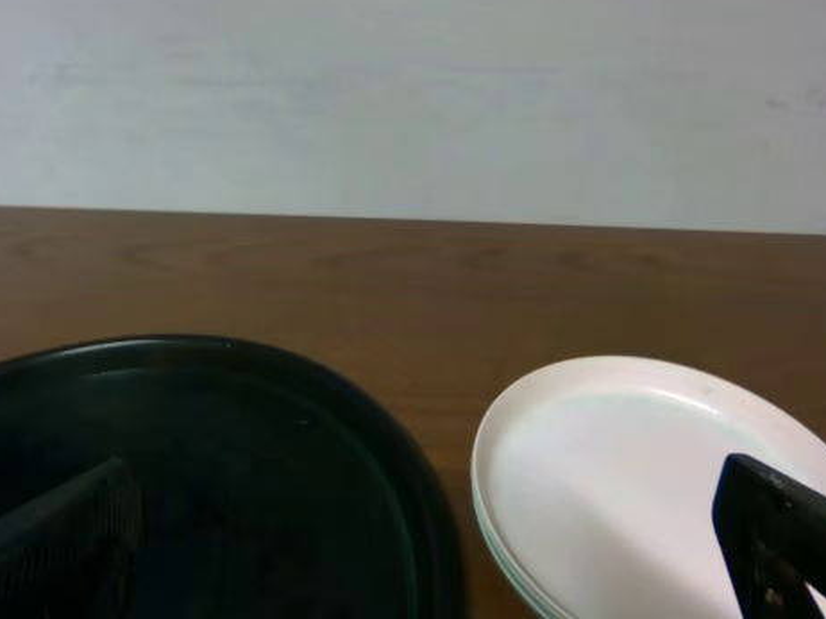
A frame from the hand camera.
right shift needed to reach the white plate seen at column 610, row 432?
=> Yes.
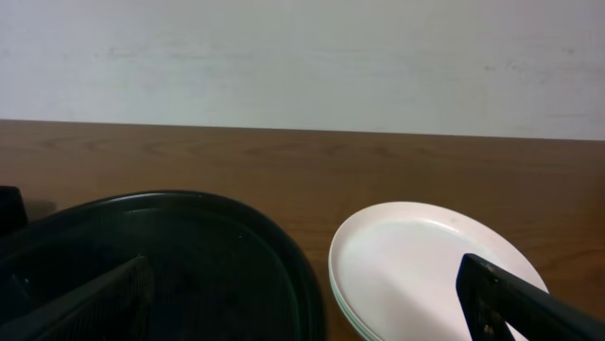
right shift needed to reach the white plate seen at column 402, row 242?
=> Yes.
